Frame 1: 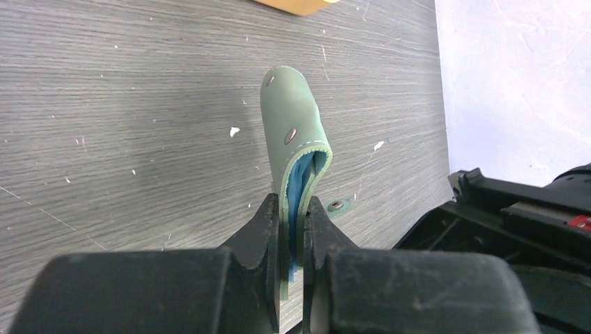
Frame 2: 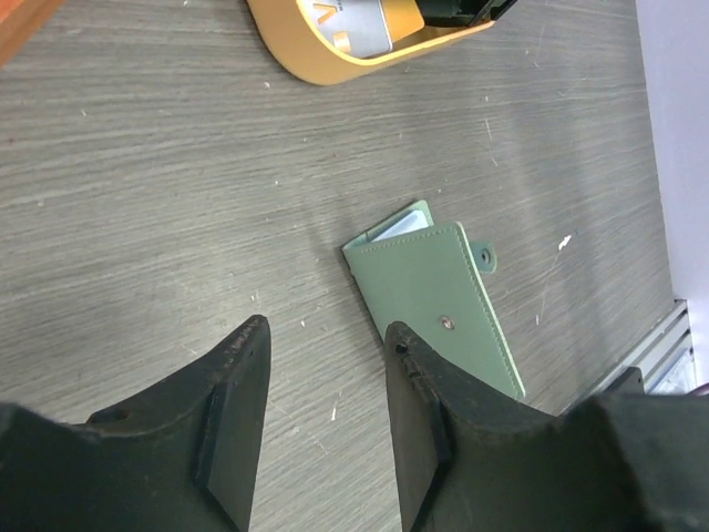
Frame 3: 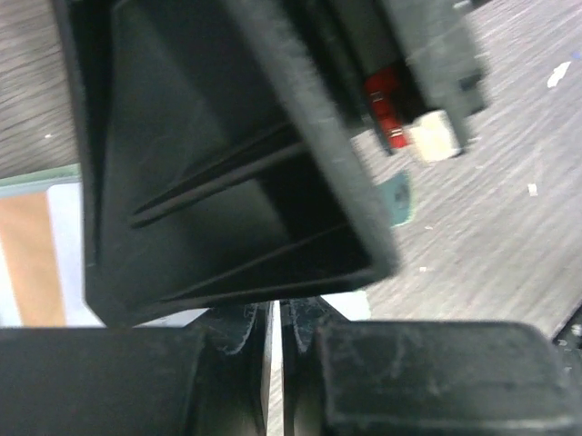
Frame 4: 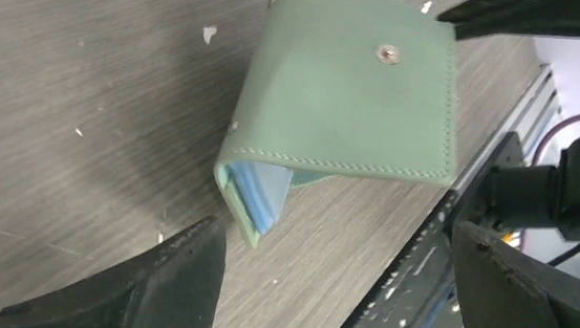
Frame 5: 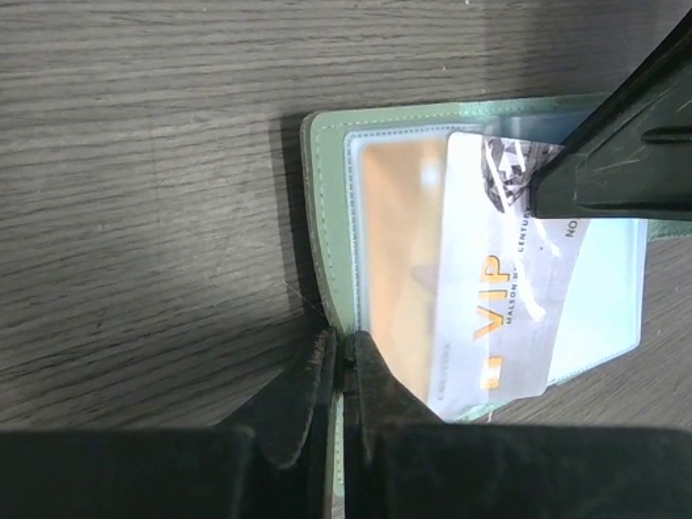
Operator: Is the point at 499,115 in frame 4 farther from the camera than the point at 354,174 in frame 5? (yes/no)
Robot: yes
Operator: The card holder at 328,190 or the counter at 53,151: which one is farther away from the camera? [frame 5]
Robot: the card holder
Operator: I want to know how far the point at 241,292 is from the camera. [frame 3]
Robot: 7.6 centimeters
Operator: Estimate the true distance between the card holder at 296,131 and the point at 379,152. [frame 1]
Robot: 30.5 centimeters
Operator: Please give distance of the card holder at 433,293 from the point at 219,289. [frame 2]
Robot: 10.7 centimeters
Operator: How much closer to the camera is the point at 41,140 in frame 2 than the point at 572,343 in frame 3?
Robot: 9.5 centimeters
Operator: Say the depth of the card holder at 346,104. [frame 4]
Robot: 15.5 centimeters
